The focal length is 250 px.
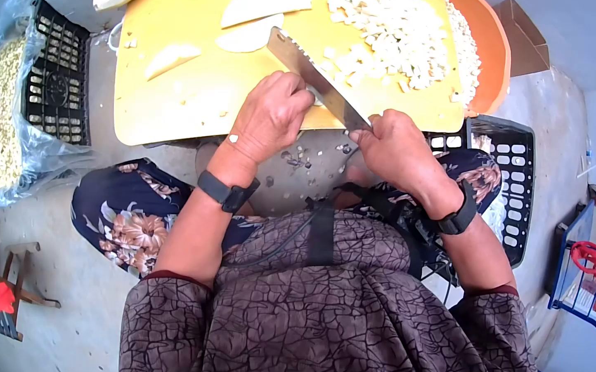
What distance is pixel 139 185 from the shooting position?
0.296 meters

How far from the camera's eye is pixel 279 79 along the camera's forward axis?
0.935 feet

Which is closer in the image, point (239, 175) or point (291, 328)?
point (291, 328)

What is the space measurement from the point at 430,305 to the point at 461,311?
0.048 meters

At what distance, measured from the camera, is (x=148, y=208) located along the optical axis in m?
0.290

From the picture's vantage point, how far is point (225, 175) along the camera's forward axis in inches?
11.51

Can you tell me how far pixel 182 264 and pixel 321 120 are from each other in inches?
10.55

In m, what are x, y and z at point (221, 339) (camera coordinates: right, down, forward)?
(-0.070, 0.137, 0.191)

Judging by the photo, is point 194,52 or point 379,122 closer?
point 379,122

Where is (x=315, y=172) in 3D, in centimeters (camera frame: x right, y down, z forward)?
(4.6, -3.7, 68.0)

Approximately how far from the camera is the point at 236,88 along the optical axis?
32.8 centimetres

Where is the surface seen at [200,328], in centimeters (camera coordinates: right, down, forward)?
(-9.9, 14.1, 21.0)

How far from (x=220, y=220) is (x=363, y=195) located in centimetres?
27.7

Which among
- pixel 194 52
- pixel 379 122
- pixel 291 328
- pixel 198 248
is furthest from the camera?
pixel 194 52

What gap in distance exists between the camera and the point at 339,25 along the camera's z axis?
1.109 feet

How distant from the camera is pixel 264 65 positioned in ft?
1.079

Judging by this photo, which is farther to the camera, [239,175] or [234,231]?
[234,231]

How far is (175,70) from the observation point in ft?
1.004

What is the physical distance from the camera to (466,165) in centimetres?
37.9

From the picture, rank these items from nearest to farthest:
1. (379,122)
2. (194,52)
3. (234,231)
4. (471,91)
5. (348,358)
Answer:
(348,358), (379,122), (194,52), (234,231), (471,91)

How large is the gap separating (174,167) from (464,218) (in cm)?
63.8

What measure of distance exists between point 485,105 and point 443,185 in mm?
744

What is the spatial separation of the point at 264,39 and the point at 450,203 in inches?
12.52
